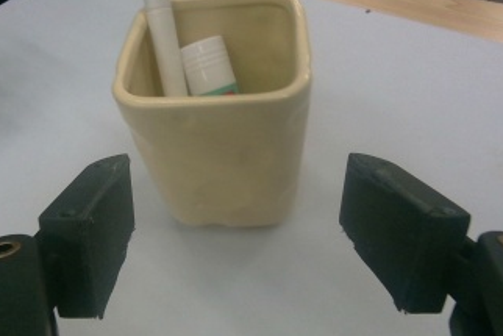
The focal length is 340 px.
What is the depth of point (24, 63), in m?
0.35
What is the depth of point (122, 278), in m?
0.21
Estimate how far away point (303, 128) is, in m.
0.15
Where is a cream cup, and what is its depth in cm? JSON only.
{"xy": [227, 163], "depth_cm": 15.6}
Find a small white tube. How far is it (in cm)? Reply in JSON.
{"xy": [211, 64], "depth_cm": 17.8}
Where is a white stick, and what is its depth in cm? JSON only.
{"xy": [164, 46], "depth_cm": 16.7}
